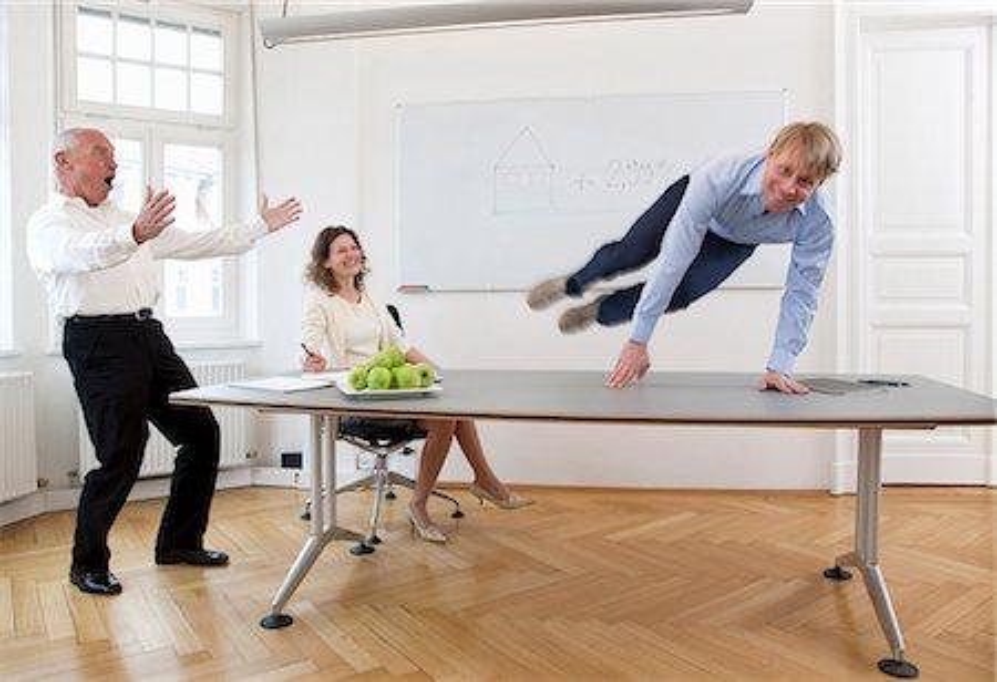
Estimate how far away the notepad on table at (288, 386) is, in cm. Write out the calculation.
Edge pixels: (229, 385), (333, 385)
Real size ≈ 29.2 cm
Size in pixels = 333 - 229 = 104 px
Focal length ≈ 840 px
Depth = focal length · real size / size in pixels = 840 · 29.2 / 104 = 235.8 cm
